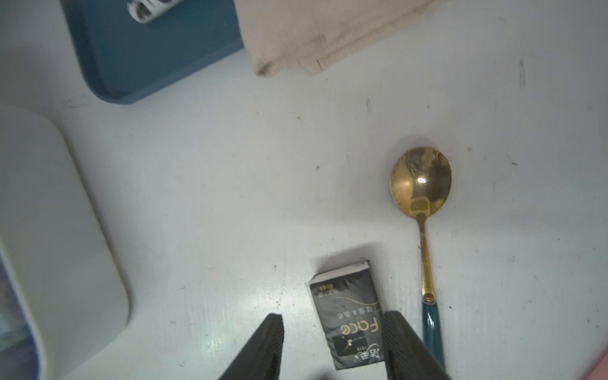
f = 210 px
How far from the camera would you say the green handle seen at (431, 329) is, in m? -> The camera is 0.150 m from the green handle seen at (431, 329).
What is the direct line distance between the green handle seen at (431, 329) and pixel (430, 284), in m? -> Close to 0.030 m.
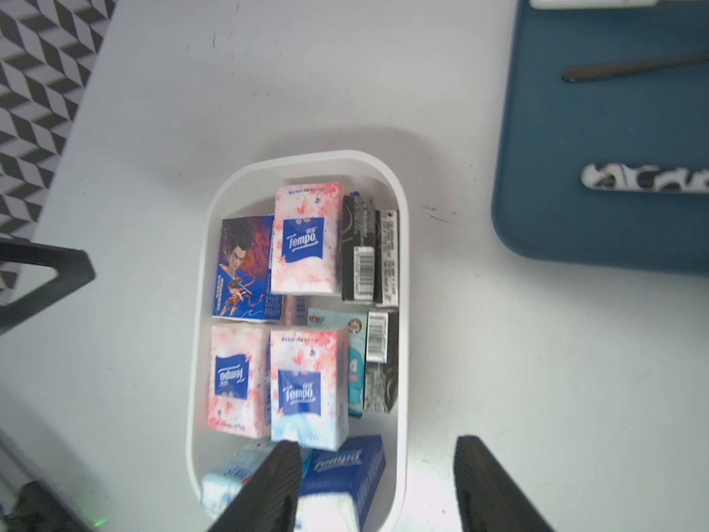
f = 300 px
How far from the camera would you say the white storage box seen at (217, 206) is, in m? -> The camera is 0.243 m from the white storage box seen at (217, 206).
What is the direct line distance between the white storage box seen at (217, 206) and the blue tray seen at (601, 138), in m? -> Close to 0.285 m.
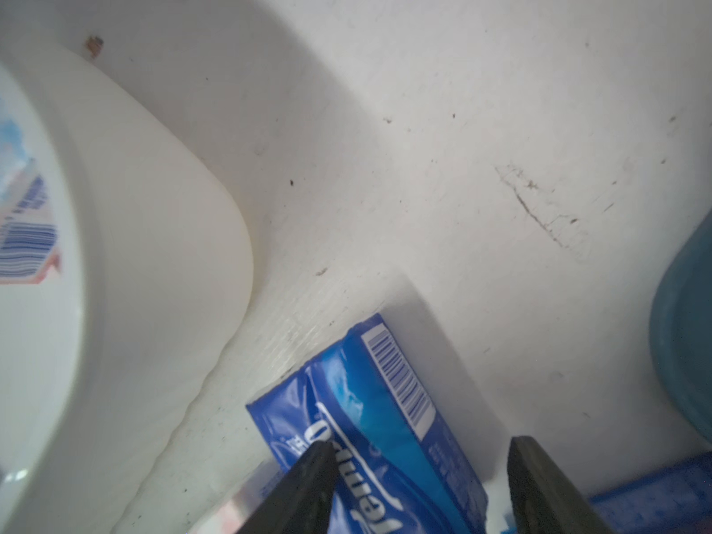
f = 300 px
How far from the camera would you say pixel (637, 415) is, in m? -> The camera is 0.082 m from pixel (637, 415).
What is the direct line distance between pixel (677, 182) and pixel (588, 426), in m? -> Close to 0.075 m.
